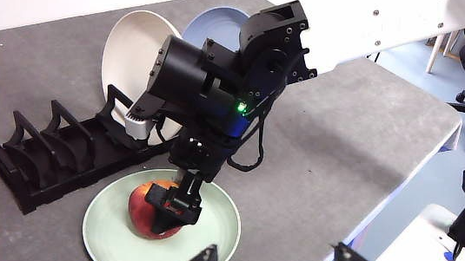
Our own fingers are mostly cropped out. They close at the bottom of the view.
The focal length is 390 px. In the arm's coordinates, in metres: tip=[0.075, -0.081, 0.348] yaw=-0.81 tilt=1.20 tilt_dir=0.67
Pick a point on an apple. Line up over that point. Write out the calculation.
Apple: at (153, 211)
Spot straight below the gripper: below the picture
Offset right in the picture ≈ -0.095 m
Offset up in the picture ≈ 0.252 m
Picture right, in the arm's axes = (cos(yaw), sin(yaw)) = (cos(-0.81), sin(-0.81)) = (0.689, -0.724)
Picture up, in the arm's axes = (-sin(yaw), cos(yaw)) = (0.724, 0.689)
Move = offset right × picture right + offset up × picture up = -0.095 × (0.689, -0.724) + 0.252 × (0.724, 0.689) = (0.117, 0.242) m
New position = tip + move = (0.075, -0.081) + (0.117, 0.242) = (0.192, 0.161) m
Distance to move = √(0.117² + 0.242²) = 0.269 m
Lined up before the move (within 0.02 m)? 0.269 ≥ 0.02, so no
